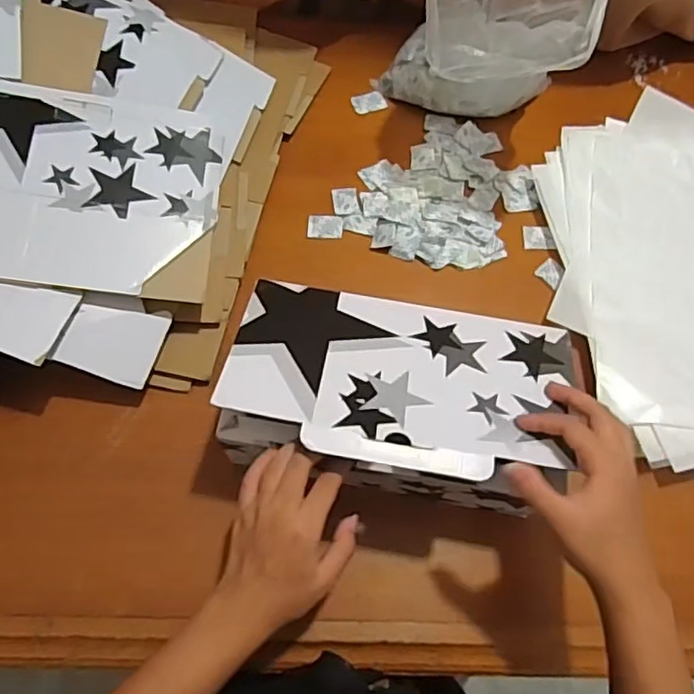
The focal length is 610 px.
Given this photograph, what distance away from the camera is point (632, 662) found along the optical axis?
380mm

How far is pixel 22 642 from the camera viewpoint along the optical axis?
529 mm

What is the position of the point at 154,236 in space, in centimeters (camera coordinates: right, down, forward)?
(-18.3, -10.7, 56.9)

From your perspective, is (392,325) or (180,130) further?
(180,130)

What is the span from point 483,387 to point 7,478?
44.5 cm

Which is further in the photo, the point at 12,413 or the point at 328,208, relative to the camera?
the point at 328,208

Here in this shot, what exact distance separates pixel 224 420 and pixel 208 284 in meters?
0.178

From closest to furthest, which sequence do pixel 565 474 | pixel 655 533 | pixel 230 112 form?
pixel 565 474 → pixel 655 533 → pixel 230 112

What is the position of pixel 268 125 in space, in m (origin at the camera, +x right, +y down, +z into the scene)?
(-0.094, -0.268, 0.708)

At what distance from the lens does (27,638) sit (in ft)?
1.736

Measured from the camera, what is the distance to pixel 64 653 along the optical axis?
525mm

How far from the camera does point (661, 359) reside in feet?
2.011

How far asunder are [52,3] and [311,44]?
1.027 ft

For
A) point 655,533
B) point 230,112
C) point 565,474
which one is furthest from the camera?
point 230,112

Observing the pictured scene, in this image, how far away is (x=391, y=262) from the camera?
670 millimetres

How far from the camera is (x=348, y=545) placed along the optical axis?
1.549ft

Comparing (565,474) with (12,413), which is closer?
(565,474)

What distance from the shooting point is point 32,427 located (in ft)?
1.941

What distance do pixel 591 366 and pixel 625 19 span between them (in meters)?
0.432

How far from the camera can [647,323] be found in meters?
0.627

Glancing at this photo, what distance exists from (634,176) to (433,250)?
258mm

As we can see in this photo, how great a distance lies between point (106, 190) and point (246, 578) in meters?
0.373

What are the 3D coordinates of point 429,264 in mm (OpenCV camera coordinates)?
(91, -93, 669)
